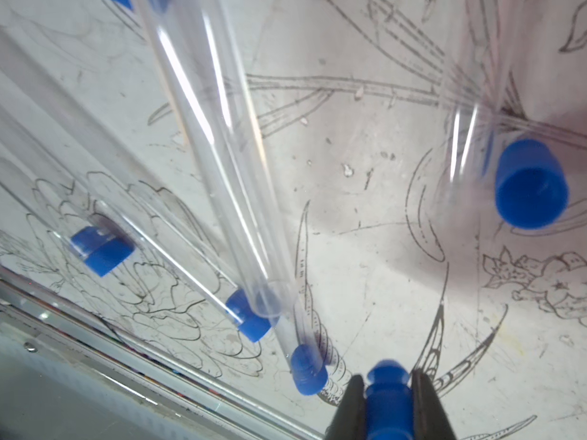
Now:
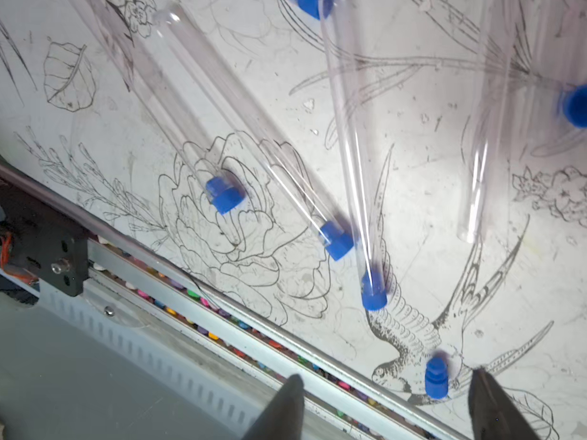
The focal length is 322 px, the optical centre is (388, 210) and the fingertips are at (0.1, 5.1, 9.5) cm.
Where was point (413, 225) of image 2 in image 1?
[349, 299]
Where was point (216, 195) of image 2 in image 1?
[89, 252]
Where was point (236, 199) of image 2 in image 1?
[121, 253]
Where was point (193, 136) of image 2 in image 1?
[44, 173]
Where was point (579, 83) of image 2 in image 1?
out of view
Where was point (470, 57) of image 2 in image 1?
[411, 81]
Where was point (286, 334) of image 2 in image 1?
[224, 385]
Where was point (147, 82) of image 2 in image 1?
out of view
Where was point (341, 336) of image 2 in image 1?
[284, 396]
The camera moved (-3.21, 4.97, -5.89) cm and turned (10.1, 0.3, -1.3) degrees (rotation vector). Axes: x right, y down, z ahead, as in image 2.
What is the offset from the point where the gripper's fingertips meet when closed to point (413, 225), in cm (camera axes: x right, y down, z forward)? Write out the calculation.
Match in image 1: (349, 299)
Lens distortion: small
Without the rotation = (349, 299) rotated by (-10.1, -0.3, 1.3) degrees = (342, 363)
Shift in y = 363 − 225 = 138 px
Pixels from centre = 363 − 210 = 153 px
Depth = (focal length × move down − pixels from centre × move ahead) / shift = (322 × 4.97 − 153 × (-5.89)) / 138 = (1600.34 − (-901.17)) / 138 = 2501.51 / 138 = 18.1 cm
Right of the camera = (x − centre x) × depth / focal length = (413 − 388) × 18.1 / 322 = 1.4 cm
Down from the camera = (y − centre y) × depth / focal length = (225 − 210) × 18.1 / 322 = 0.8 cm
From the fingertips = (right, down, depth) − fingertips = (1.4, 0.8, 18.1) − (0.1, 5.1, 9.5) = (1.3, -4.3, 8.6) cm
Would the fingertips close on that exact spot? no
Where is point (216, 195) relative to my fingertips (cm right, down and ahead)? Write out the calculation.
Match in image 1: (89, 252)
Lens distortion: small
Without the rotation = (89, 252) rotated by (-10.1, -0.3, 1.3) degrees = (73, 305)
Shift in x = 73 − 216 = -143 px
Pixels from centre = 73 − 388 = -315 px
Depth = (focal length × move right − pixels from centre × move ahead) / shift = (322 × (-3.21) − (-315) × (-5.89)) / (-143) = (-1033.62 − 1855.35) / (-143) = -2888.97 / (-143) = 20.2 cm
Right of the camera = (x − centre x) × depth / focal length = (216 − 388) × 20.2 / 322 = -10.8 cm
Down from the camera = (y − centre y) × depth / focal length = (195 − 210) × 20.2 / 322 = -0.9 cm
From the fingertips = (right, down, depth) − fingertips = (-10.8, -0.9, 20.2) − (0.1, 5.1, 9.5) = (-10.9, -6.0, 10.7) cm
Would the fingertips close on that exact spot? no
